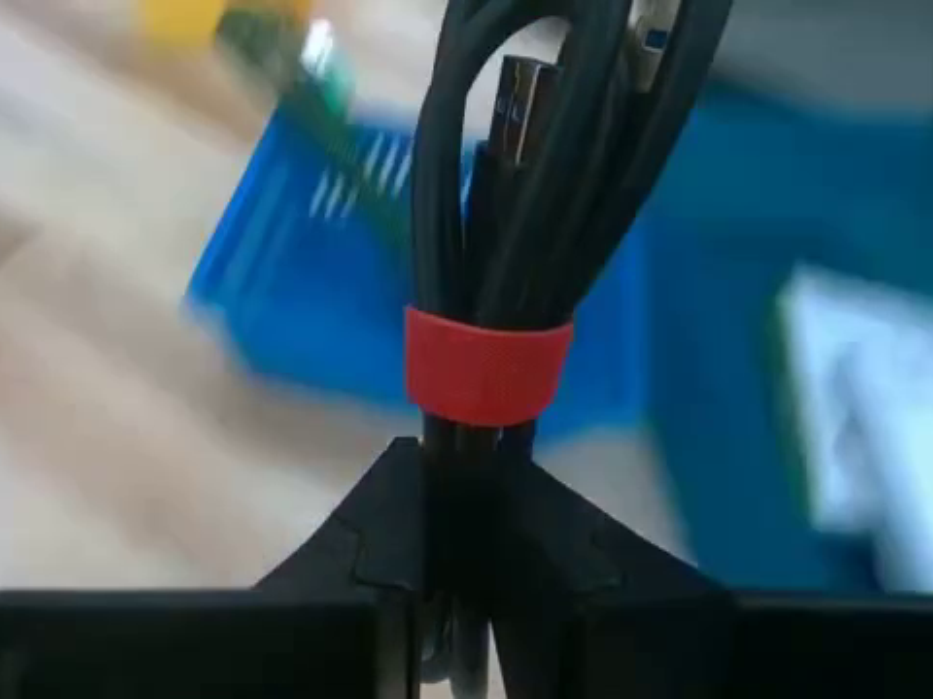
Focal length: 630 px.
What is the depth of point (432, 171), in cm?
8.3
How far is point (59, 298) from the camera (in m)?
0.257
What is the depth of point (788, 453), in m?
0.268
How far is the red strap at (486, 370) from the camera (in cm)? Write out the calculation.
Real size ~ 2.1 cm
Edge pixels: (407, 363), (558, 378)
Size in the image = sqrt((558 - 407)**2 + (378 - 363)**2) = 152 px
Distance = focal length * real size / size in the image = 630 * 2.1 / 152 = 8.7 cm
